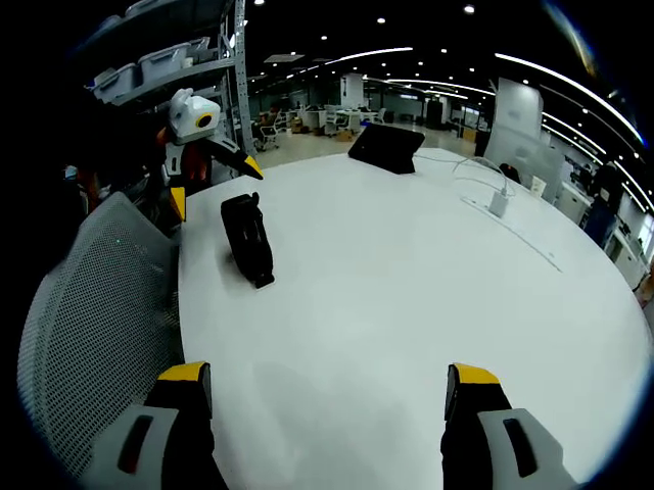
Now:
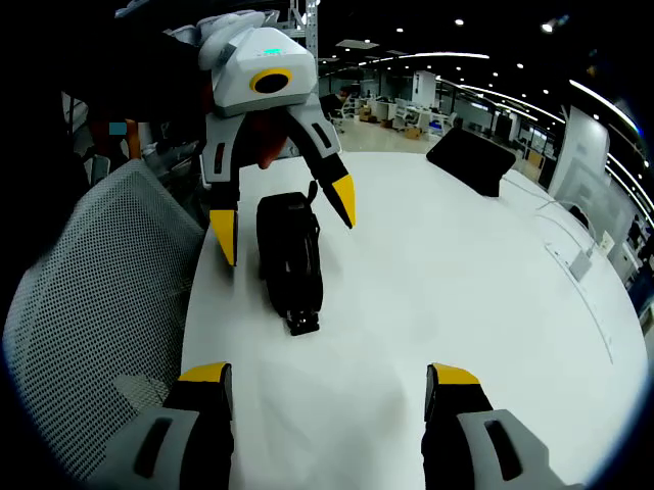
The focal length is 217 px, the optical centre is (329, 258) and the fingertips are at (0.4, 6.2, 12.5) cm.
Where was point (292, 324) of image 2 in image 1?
[256, 281]
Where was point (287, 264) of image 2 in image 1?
[245, 233]
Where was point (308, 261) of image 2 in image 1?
[258, 234]
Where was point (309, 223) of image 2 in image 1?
[255, 212]
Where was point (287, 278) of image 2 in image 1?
[246, 245]
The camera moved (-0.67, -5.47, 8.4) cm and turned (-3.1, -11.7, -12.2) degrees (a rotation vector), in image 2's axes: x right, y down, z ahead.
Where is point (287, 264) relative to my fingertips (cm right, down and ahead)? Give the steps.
Same point in image 1: (245, 233)
Lens distortion: small
Corrected for the turn = (245, 233) rotated by (3.1, 11.7, 12.2) degrees = (300, 211)
Shift in y = 211 - 264 = -53 px
Pixels from centre = 211 - 258 = -47 px
Depth = (focal length * move down - pixels from centre * move ahead) / shift = (217 * (-5.47) - (-47) * 8.4) / (-53) = (-1186.99 - (-394.8)) / (-53) = -792.19 / (-53) = 14.9 cm
Right of the camera = (x - centre x) * depth / focal length = (287 - 329) * 14.9 / 217 = -2.9 cm
Down from the camera = (y - centre y) * depth / focal length = (264 - 258) * 14.9 / 217 = 0.4 cm
Offset = (right, down, depth) - fingertips = (-2.9, 0.4, 14.9) - (0.4, 6.2, 12.5) = (-3.3, -5.8, 2.4) cm
Between the fingers? no
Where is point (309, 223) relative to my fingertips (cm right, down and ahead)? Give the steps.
Same point in image 1: (255, 212)
Lens distortion: too large to triangulate
Depth by eye ~ 15.9 cm
Right of the camera = (x - centre x) * depth / focal length = (309 - 329) * 15.9 / 217 = -1.5 cm
Down from the camera = (y - centre y) * depth / focal length = (223 - 258) * 15.9 / 217 = -2.6 cm
Offset = (right, down, depth) - fingertips = (-1.5, -2.6, 15.9) - (0.4, 6.2, 12.5) = (-1.9, -8.8, 3.4) cm
Between the fingers? no
